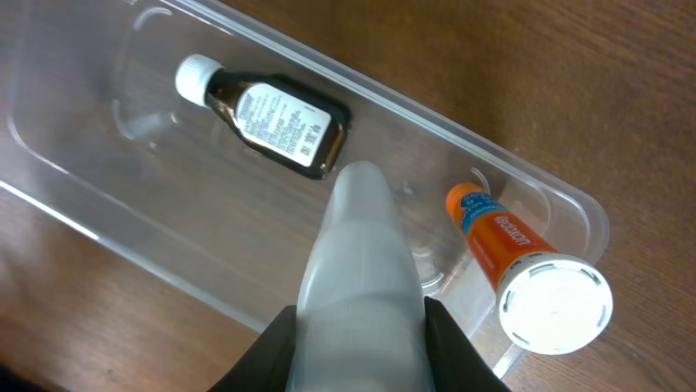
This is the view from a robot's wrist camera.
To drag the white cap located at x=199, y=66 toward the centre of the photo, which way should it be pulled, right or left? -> right
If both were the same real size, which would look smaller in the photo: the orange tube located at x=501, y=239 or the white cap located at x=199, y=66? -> the white cap
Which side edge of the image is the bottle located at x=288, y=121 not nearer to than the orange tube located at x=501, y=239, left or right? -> right
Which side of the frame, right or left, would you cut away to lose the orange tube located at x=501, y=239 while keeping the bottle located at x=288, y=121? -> right
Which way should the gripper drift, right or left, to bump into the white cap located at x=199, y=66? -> left
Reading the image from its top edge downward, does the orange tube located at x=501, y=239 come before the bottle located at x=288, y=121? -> no
